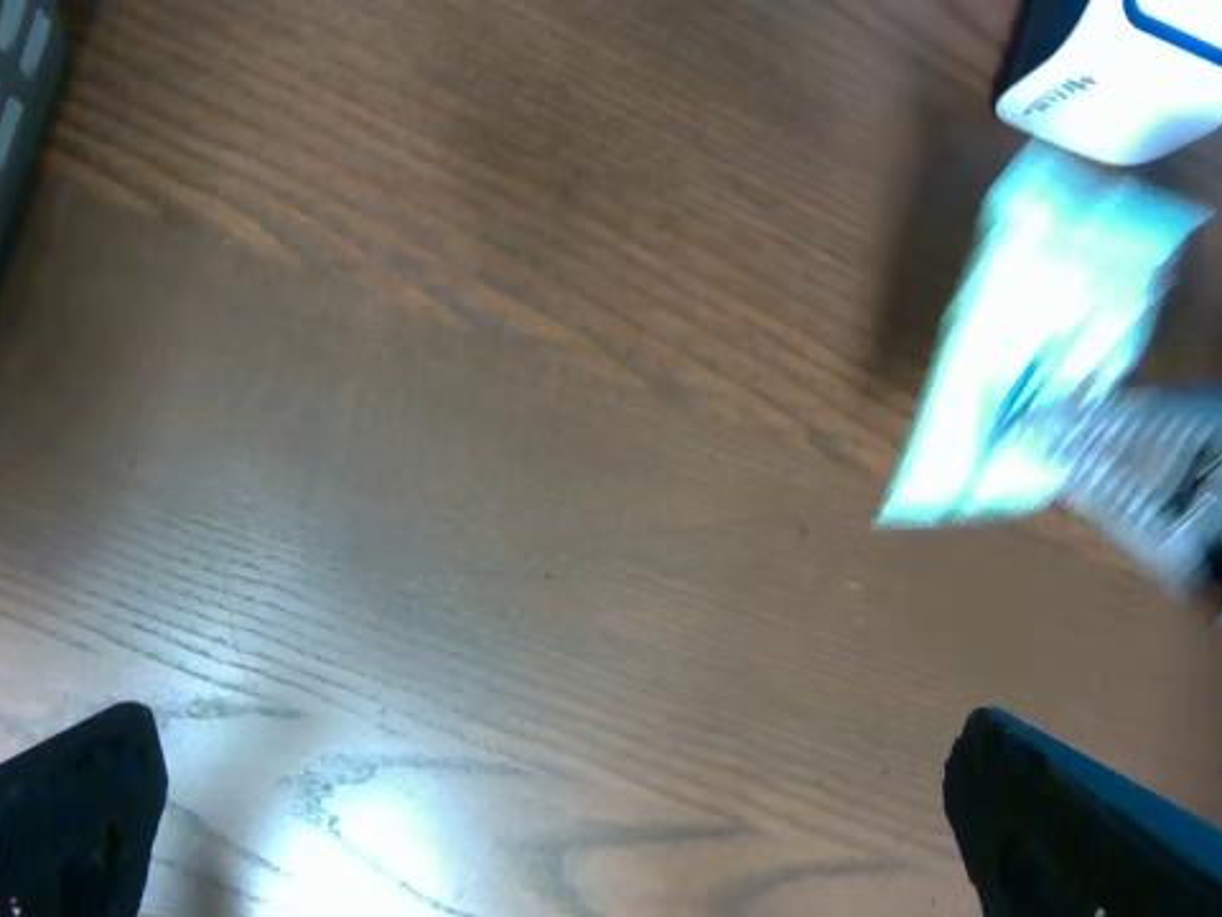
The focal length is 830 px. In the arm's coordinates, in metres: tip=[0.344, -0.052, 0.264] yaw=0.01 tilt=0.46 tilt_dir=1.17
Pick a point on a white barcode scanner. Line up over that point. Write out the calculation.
White barcode scanner: at (1131, 72)
Spot straight below the gripper: (423, 511)
Error right in the image ≈ 0.296 m
Error up in the image ≈ 0.194 m
Image right, in the arm's axes = (cos(yaw), sin(yaw)) = (cos(0.01), sin(0.01)) = (1.000, 0.010)
Image up, in the arm's axes = (-sin(yaw), cos(yaw)) = (-0.010, 1.000)
Move = error right · image right + error up · image up = 0.296 · (1.000, 0.010) + 0.194 · (-0.010, 1.000) = (0.294, 0.197) m
Goal = tip + move = (0.344, -0.052) + (0.294, 0.197) = (0.638, 0.145) m
Length of the move = √(0.294² + 0.197²) = 0.354 m
Lined up to begin with (within 0.02 m)? 0.354 ≥ 0.02, so no
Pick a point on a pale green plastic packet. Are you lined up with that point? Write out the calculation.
Pale green plastic packet: at (1085, 230)
Spot straight below the gripper: (423, 511)
Error right in the image ≈ 0.234 m
Error up in the image ≈ 0.113 m
Image right, in the arm's axes = (cos(yaw), sin(yaw)) = (cos(0.01), sin(0.01)) = (1.000, 0.010)
Image up, in the arm's axes = (-sin(yaw), cos(yaw)) = (-0.010, 1.000)
Move = error right · image right + error up · image up = 0.234 · (1.000, 0.010) + 0.113 · (-0.010, 1.000) = (0.233, 0.115) m
Goal = tip + move = (0.344, -0.052) + (0.233, 0.115) = (0.577, 0.063) m
Length of the move = √(0.233² + 0.115²) = 0.260 m
Lined up (within 0.02 m)? 0.260 ≥ 0.02, so no
